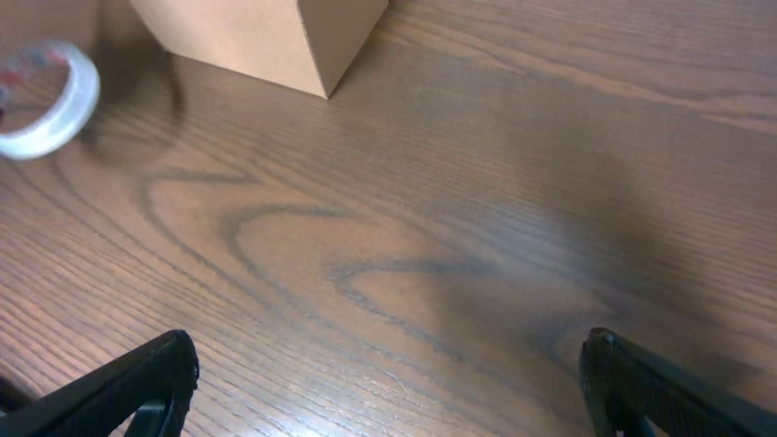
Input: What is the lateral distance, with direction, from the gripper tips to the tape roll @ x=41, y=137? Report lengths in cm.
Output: Left by 23.3 cm.
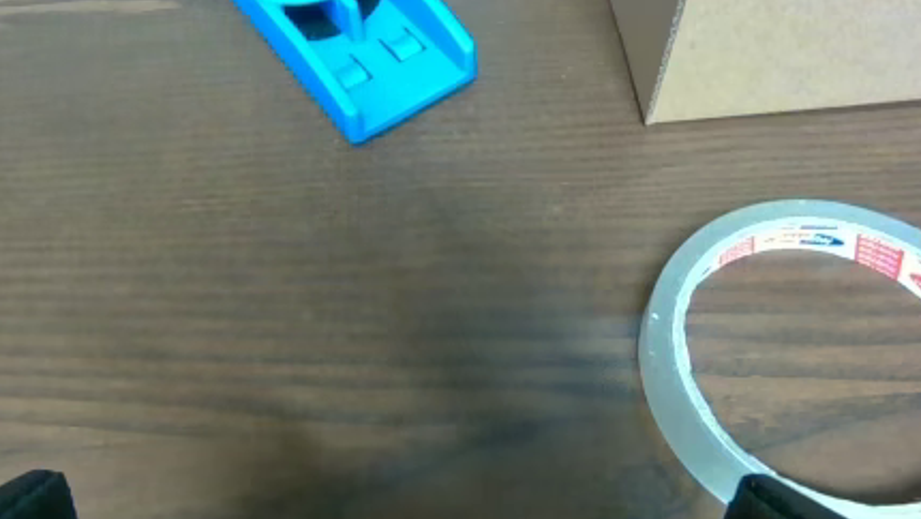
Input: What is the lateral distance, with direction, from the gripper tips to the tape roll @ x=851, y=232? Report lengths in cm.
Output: Right by 12.8 cm.
